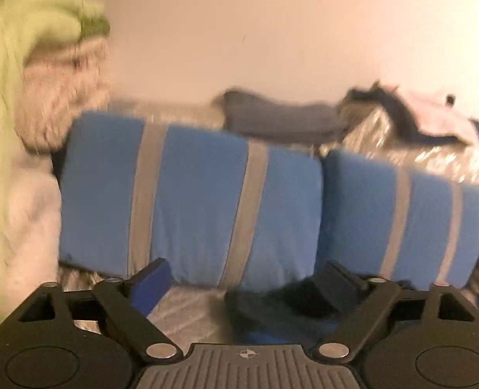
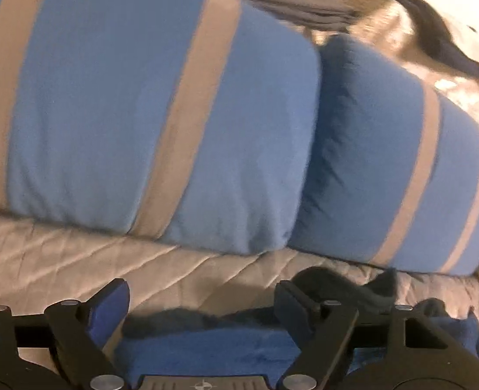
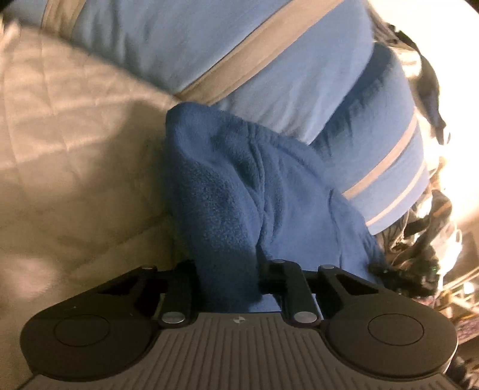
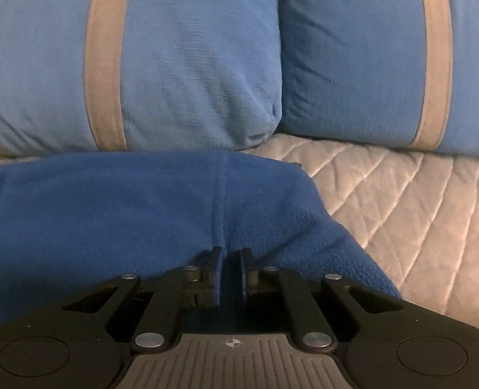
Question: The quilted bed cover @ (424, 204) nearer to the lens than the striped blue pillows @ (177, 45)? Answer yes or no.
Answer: No.

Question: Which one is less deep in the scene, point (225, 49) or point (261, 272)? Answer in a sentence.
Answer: Looking at point (225, 49) and point (261, 272), what sits nearer the lens is point (261, 272).

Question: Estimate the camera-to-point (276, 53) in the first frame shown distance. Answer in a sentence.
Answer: Relative to the camera, point (276, 53) in the first frame shown sits at a depth of 0.749 m.

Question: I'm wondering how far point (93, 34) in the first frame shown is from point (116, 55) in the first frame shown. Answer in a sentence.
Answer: In the real scene, point (116, 55) in the first frame shown and point (93, 34) in the first frame shown are separated by 0.144 m, point to point.

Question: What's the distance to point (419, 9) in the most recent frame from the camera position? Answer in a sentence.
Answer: The distance from the camera to point (419, 9) in the most recent frame is 0.197 m.

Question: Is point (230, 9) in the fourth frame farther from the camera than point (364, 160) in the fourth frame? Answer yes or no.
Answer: No.

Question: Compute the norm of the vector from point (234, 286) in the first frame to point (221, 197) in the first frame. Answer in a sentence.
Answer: Point (234, 286) in the first frame and point (221, 197) in the first frame are 0.201 m apart.

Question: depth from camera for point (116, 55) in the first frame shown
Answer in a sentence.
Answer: The distance from the camera to point (116, 55) in the first frame shown is 0.708 m.

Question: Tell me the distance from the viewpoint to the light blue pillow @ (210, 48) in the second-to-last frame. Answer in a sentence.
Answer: Relative to the camera, the light blue pillow @ (210, 48) in the second-to-last frame sits at a depth of 0.181 m.

